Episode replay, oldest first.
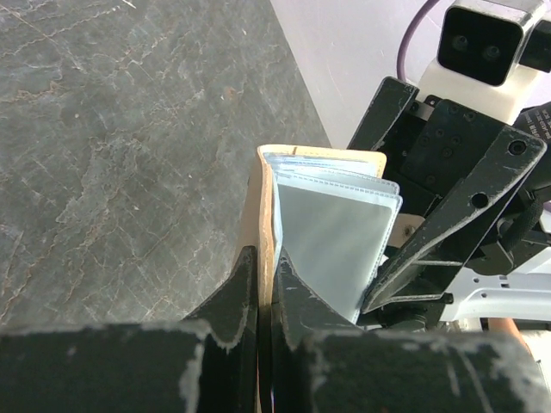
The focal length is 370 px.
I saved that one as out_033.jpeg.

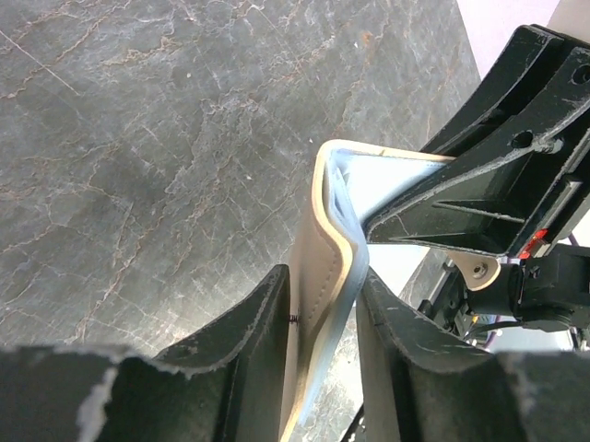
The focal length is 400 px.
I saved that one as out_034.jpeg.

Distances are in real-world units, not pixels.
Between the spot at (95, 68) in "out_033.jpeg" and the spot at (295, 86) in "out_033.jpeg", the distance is 0.389 m.
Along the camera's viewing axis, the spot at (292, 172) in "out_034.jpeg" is 0.311 m out.
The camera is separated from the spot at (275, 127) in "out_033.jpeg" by 0.509 m.
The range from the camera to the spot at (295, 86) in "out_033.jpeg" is 0.613 m.
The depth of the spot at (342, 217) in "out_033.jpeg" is 0.152 m.
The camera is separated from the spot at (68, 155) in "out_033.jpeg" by 0.241 m.
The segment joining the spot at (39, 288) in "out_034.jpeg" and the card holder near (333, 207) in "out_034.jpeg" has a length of 0.154 m.
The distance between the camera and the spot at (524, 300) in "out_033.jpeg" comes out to 0.409 m.
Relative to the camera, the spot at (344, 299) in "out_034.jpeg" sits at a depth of 0.118 m.
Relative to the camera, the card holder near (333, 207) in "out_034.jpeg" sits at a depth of 0.129 m.
